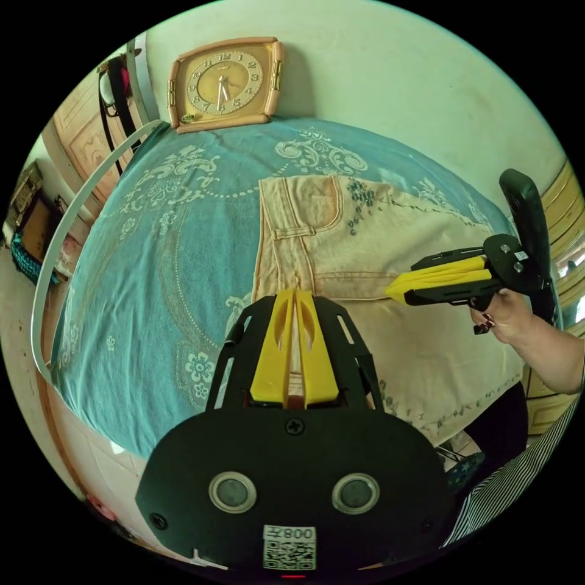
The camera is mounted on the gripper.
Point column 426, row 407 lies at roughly 20.0 centimetres from the camera.
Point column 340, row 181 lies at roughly 29.5 centimetres from the camera.
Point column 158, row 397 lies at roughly 17.4 centimetres from the camera.
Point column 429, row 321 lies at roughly 24.5 centimetres from the camera.
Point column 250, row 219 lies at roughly 27.6 centimetres from the camera.
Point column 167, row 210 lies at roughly 26.9 centimetres from the camera.
